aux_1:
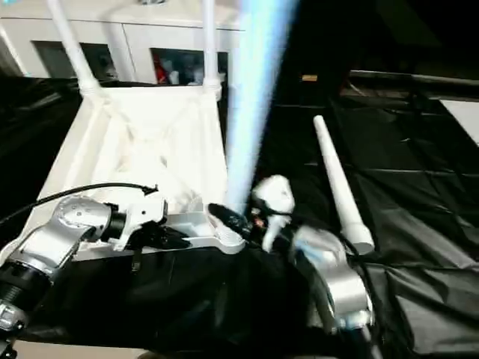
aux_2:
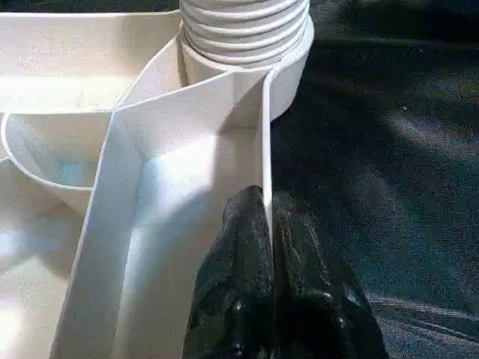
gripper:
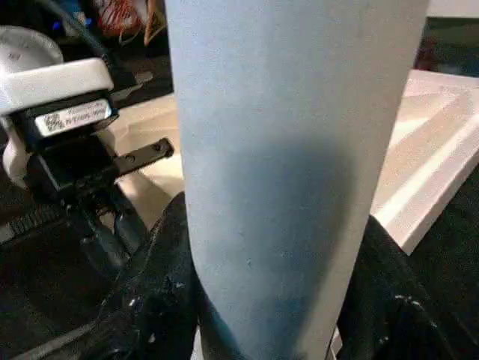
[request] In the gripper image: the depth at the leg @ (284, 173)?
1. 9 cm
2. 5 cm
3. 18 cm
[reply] 2
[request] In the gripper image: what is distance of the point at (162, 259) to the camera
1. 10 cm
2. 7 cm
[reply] 2
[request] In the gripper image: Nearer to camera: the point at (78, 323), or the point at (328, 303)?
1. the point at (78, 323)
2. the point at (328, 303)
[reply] 2
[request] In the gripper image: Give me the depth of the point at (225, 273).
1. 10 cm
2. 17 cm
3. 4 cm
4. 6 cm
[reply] 4
